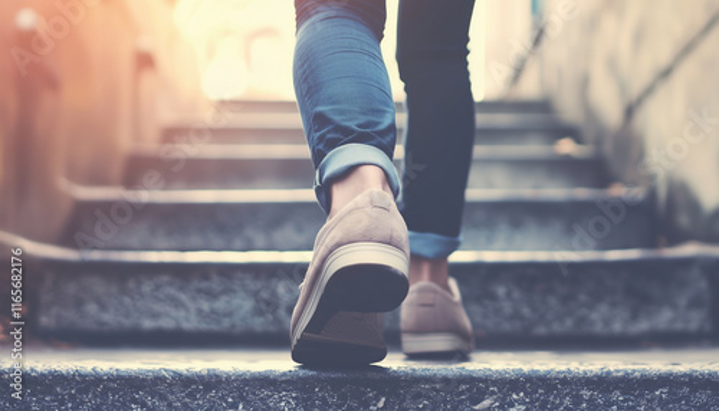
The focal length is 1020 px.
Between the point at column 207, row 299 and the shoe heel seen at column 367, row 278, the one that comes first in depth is the shoe heel seen at column 367, row 278.
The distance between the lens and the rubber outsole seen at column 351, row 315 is 103.9 cm.
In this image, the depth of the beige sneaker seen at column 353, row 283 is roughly 96.4 cm.
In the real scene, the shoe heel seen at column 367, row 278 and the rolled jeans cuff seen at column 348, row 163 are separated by 12.1 cm, point to point.
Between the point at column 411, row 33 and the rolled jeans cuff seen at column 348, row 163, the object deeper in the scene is the point at column 411, row 33.
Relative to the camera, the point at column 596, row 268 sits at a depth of 148.0 cm.
